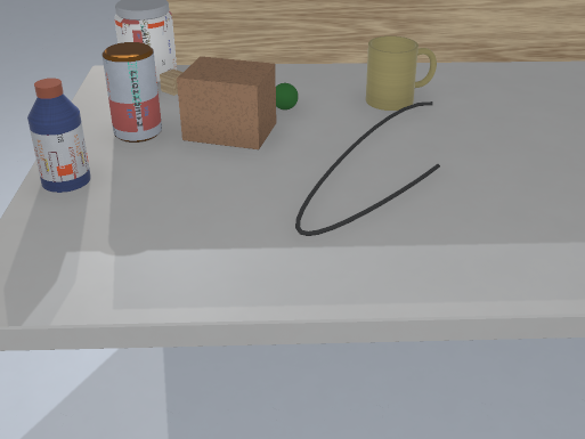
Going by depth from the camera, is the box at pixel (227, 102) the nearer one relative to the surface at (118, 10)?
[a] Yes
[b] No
a
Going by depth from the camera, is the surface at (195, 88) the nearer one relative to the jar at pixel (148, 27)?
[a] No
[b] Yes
b
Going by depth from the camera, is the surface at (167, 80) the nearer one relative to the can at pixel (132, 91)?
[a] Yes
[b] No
b
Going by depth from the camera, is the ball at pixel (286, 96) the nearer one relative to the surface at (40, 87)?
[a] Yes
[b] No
b
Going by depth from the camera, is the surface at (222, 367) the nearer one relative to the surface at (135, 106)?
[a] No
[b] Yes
a
